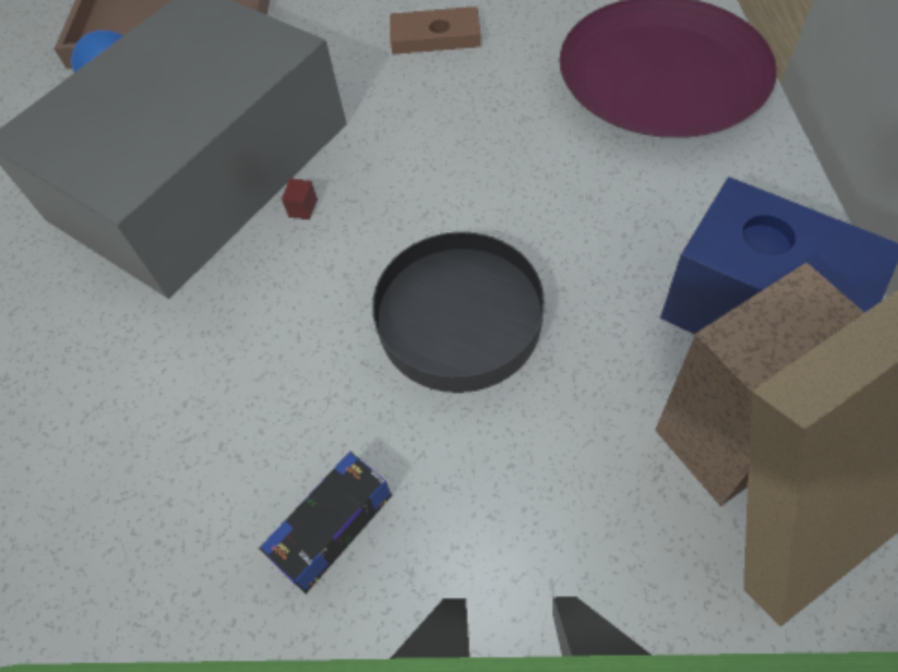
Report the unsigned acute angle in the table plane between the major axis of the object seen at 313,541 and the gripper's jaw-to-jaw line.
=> Around 49°
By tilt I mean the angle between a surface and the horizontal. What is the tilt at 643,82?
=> Around 0°
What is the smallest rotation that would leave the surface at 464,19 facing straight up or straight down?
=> Around 0°
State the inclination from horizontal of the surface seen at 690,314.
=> Around 90°
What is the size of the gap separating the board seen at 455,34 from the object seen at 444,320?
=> Around 225mm
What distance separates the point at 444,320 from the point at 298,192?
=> Around 151mm
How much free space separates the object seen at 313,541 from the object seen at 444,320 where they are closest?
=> Around 64mm
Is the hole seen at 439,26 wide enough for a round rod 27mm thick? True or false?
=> False
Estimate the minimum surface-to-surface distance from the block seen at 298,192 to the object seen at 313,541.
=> Around 202mm
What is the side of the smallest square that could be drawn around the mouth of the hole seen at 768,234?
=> Around 30mm
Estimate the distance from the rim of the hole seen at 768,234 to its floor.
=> Around 10mm
